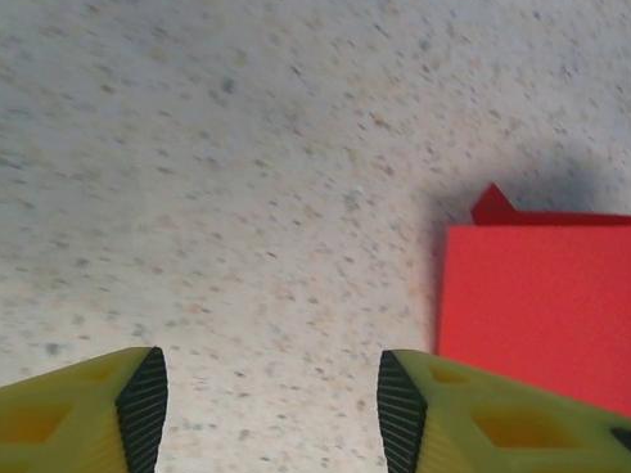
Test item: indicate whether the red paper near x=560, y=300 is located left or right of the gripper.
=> right
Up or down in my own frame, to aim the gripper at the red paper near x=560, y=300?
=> down
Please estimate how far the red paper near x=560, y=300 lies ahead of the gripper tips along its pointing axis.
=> 8.4 centimeters
